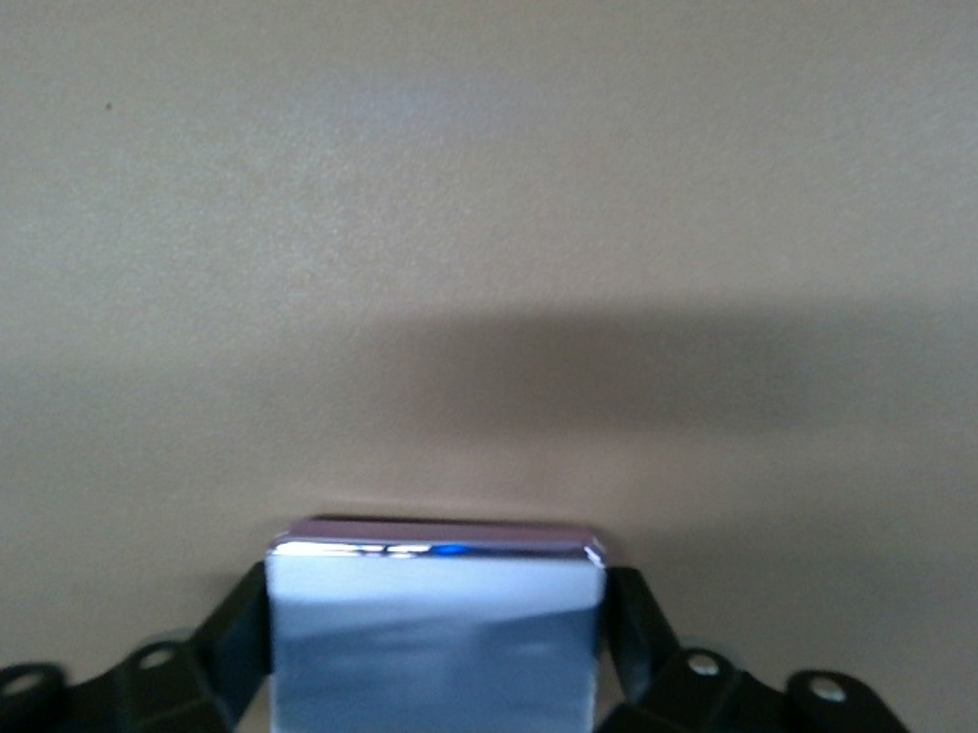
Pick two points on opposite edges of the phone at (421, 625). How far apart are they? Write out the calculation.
True size: about 7.1 cm
Endpoints: (271, 625), (596, 625)
Size in pixels = 596 - 271 = 325 px
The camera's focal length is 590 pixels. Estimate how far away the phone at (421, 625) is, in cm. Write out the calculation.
Depth = focal length * true size / size in pixels = 590 * 7.1 / 325 = 12.9 cm
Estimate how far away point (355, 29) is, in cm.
13.1
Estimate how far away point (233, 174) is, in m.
0.14
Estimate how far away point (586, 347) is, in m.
0.14
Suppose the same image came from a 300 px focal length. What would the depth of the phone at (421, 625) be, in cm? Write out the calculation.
Depth = focal length * true size / size in pixels = 300 * 7.1 / 325 = 6.6 cm
